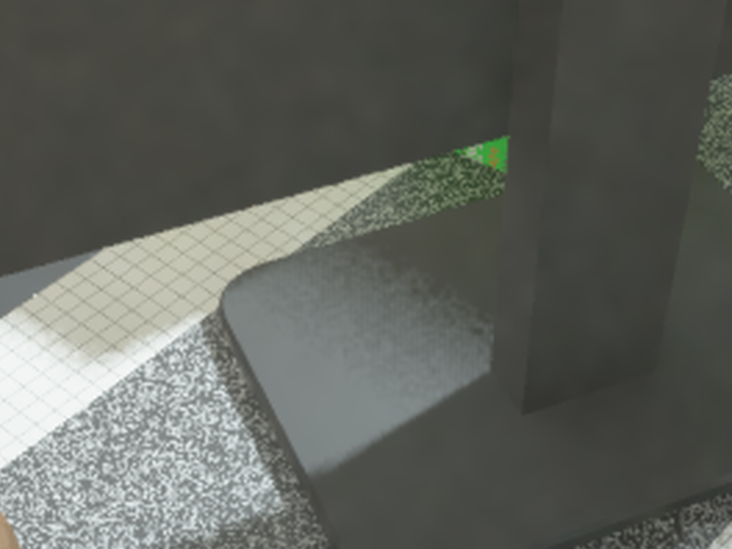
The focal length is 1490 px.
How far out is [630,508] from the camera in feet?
1.63

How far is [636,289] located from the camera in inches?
20.05

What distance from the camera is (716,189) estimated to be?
0.62 m

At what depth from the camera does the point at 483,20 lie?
17.43 inches

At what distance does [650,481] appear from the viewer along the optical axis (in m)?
0.51

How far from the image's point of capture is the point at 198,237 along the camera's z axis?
618 millimetres
